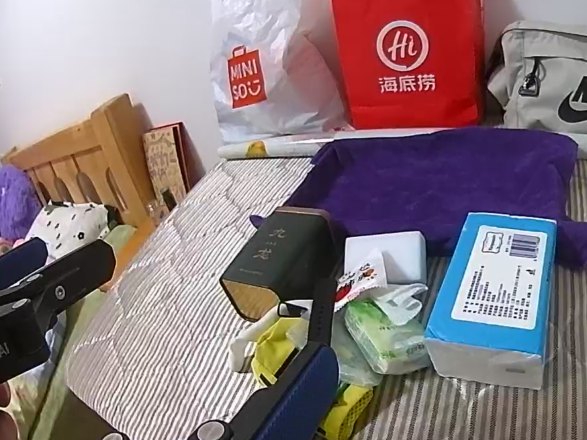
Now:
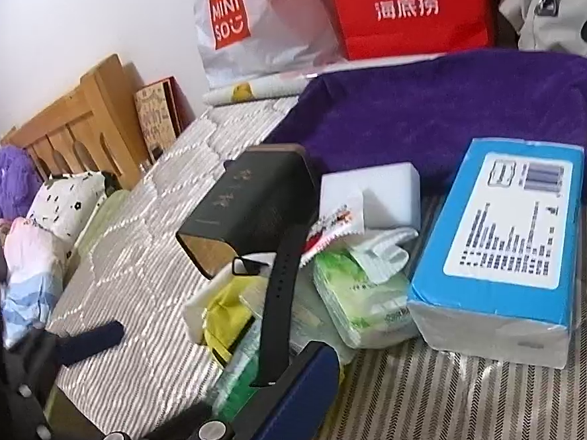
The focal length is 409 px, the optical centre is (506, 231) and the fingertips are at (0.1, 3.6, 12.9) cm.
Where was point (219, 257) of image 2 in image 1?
[263, 301]
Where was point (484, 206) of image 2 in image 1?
[480, 268]
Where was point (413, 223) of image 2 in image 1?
[422, 279]
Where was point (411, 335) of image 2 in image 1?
[424, 365]
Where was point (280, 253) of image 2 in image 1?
[316, 300]
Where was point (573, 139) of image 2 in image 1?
[548, 210]
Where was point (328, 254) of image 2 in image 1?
[358, 302]
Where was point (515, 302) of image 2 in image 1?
[504, 338]
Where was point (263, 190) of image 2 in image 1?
[296, 247]
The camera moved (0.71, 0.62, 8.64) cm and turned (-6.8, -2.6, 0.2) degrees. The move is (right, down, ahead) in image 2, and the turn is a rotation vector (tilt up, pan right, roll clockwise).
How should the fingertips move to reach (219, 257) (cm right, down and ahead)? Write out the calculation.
Match in image 1: (263, 301)
Lens distortion: too large to triangulate
Depth by eye ≈ 26.1 cm
Right of the camera ≈ -22.4 cm
Down from the camera ≈ 2.1 cm
From the fingertips = (right, down, depth) - fingertips = (-22.4, 2.1, 26.1) - (0.1, 3.6, 12.9) = (-22.5, -1.5, 13.2) cm
Between the fingers? no
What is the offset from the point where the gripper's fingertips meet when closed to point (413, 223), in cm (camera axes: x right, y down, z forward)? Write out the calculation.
Match in image 1: (422, 279)
Lens distortion: small
Corrected for the turn = (422, 279) rotated by (6.8, 2.6, -0.2) degrees = (442, 230)
Shift in x = 442 - 413 = 29 px
Pixels from centre = 442 - 506 = -64 px
Depth = (focal length · move right - pixels from centre · move ahead) / shift = (409 · 0.71 - (-64) · 8.64) / 29 = (290.39 - (-552.96)) / 29 = 843.35 / 29 = 29.1 cm
Right of the camera = (x - centre x) · depth / focal length = (413 - 506) · 29.1 / 409 = -6.6 cm
Down from the camera = (y - centre y) · depth / focal length = (223 - 231) · 29.1 / 409 = -0.6 cm
From the fingertips = (right, down, depth) - fingertips = (-6.6, -0.6, 29.1) - (0.1, 3.6, 12.9) = (-6.7, -4.2, 16.2) cm
Between the fingers? no
